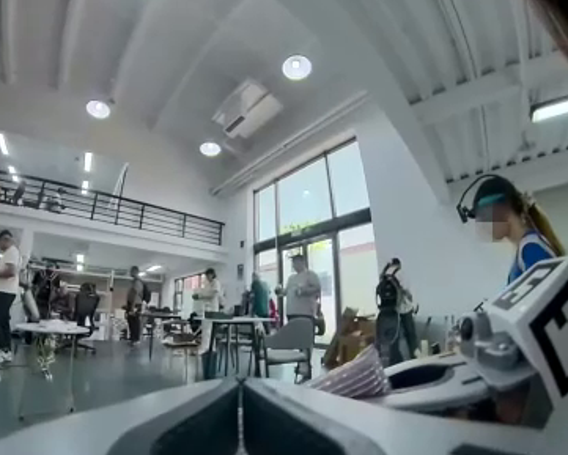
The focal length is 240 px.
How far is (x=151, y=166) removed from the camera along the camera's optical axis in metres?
5.783

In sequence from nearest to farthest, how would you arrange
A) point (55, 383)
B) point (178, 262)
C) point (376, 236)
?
point (55, 383) < point (376, 236) < point (178, 262)

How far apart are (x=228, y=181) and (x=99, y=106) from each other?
12.217ft

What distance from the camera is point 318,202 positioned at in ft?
17.792

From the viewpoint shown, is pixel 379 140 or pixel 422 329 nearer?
pixel 422 329

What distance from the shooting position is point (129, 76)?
417.7 cm

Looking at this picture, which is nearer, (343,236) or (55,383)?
(55,383)

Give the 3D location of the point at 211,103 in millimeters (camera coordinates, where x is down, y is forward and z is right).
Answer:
(-2961, 5168, -1590)

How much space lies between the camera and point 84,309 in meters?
2.615

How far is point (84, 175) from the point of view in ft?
16.304

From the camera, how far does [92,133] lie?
14.913 ft

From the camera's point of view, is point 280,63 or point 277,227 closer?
point 280,63

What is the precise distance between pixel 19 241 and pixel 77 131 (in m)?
2.939

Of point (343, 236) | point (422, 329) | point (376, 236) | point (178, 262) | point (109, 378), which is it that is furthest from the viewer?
point (178, 262)

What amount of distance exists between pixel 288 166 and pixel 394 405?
6057 mm

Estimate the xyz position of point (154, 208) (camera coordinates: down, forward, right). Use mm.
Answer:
(-573, 5662, -3344)

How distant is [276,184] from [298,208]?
1.123 m

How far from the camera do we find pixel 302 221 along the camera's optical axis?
18.296 feet

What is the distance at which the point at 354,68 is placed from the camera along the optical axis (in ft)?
4.979

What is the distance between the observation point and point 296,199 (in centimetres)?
587.4

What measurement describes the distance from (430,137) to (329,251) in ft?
9.847

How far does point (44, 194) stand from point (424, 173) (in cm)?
691.1

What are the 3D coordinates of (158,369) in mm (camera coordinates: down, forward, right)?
(1818, 2428, -1586)
